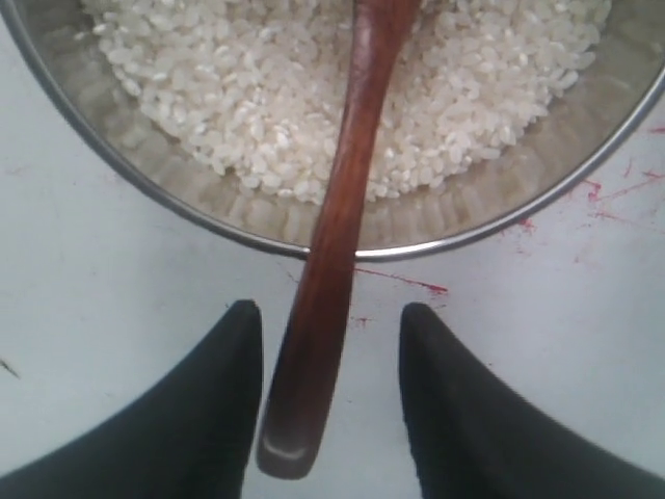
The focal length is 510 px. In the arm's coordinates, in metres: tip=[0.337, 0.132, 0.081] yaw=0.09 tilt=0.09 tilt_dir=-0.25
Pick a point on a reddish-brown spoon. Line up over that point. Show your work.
Reddish-brown spoon: pixel (308, 364)
Spot straight below the gripper: (329, 361)
Gap right in the image ≈ -0.006 m
Gap up in the image ≈ 0.006 m
Image right, in the arm's axes = (cos(yaw), sin(yaw)) = (cos(0.09), sin(0.09)) = (0.996, 0.090)
Image up, in the arm's axes = (-sin(yaw), cos(yaw)) = (-0.090, 0.996)
Move = gap right * image right + gap up * image up = -0.006 * (0.996, 0.090) + 0.006 * (-0.090, 0.996) = (-0.007, 0.005) m
Target = tip + move = (0.337, 0.132) + (-0.007, 0.005) = (0.330, 0.137) m
Length of the move = sqrt((-0.007)^2 + 0.005^2) = 0.009 m
Lined up to begin with (within 0.02 m)? 0.009 < 0.02, so yes
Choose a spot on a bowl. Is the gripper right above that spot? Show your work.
Bowl: pixel (200, 189)
Spot straight below the gripper: (329, 361)
Gap right in the image ≈ -0.031 m
Gap up in the image ≈ 0.034 m
Image right, in the arm's axes = (cos(yaw), sin(yaw)) = (cos(0.09), sin(0.09)) = (0.996, 0.090)
Image up, in the arm's axes = (-sin(yaw), cos(yaw)) = (-0.090, 0.996)
Move = gap right * image right + gap up * image up = -0.031 * (0.996, 0.090) + 0.034 * (-0.090, 0.996) = (-0.034, 0.031) m
Target = tip + move = (0.337, 0.132) + (-0.034, 0.031) = (0.303, 0.163) m
Length of the move = sqrt((-0.034)^2 + 0.031^2) = 0.046 m
Lined up (within 0.02 m)? 0.046 >= 0.02, so no
